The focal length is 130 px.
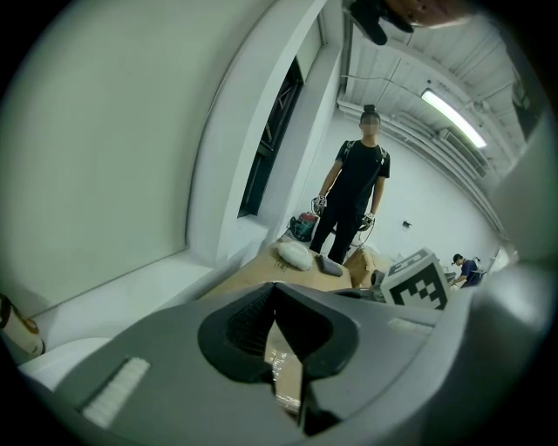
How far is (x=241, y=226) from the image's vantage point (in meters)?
1.03

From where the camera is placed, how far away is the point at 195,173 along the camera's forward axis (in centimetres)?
45.9

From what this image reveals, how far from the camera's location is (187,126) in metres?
0.33

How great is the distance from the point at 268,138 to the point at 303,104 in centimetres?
47.7

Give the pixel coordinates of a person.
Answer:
(356,196)

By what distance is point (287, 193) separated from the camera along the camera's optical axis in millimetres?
1226

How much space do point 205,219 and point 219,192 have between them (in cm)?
13.6

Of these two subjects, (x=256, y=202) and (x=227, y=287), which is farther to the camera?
(x=256, y=202)

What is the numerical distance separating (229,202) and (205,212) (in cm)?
12.3

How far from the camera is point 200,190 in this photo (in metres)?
0.47

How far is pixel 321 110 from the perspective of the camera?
1.02 meters

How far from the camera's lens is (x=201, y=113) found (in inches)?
13.85

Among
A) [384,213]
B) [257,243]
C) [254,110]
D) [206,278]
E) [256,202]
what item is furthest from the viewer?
[384,213]

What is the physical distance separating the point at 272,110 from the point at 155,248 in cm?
139.1

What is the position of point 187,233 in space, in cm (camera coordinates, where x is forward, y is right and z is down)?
(54.6, -41.6, 5.4)

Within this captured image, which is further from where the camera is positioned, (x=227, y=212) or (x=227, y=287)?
(x=227, y=212)

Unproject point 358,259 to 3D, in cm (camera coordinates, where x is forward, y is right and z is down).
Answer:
(75.9, 53.4, 24.6)

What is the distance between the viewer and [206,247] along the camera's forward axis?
1.738 ft
